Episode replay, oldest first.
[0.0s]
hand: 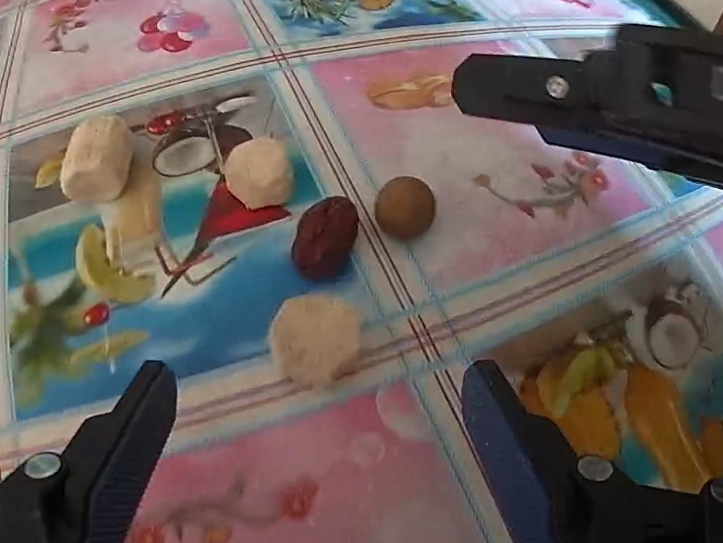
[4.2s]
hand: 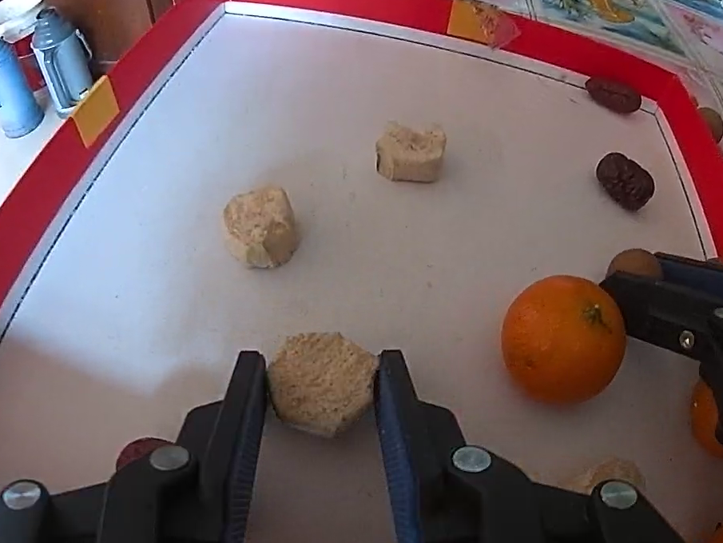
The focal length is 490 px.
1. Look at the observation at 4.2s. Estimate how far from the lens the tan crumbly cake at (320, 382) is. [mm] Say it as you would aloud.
One hundred eleven millimetres.
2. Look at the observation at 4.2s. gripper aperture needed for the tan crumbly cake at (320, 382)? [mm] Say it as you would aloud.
Twenty-five millimetres.
